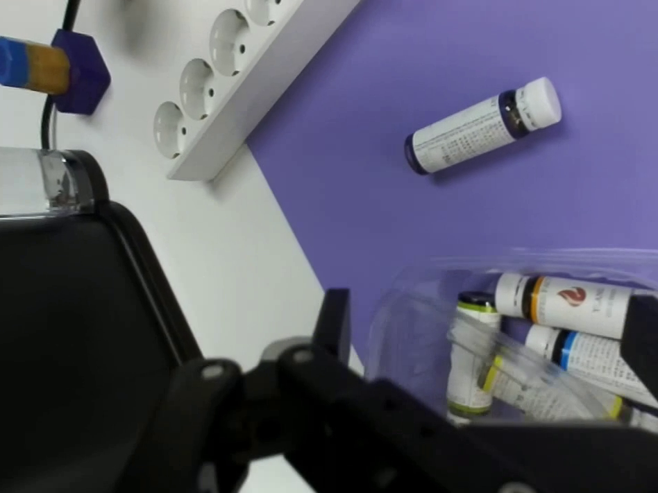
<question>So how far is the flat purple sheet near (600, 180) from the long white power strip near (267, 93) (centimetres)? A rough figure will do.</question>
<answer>22 cm.</answer>
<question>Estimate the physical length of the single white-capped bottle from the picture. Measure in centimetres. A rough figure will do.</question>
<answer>8 cm.</answer>
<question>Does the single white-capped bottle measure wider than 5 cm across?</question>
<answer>No.</answer>
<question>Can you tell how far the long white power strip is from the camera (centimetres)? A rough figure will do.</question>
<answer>34 cm.</answer>
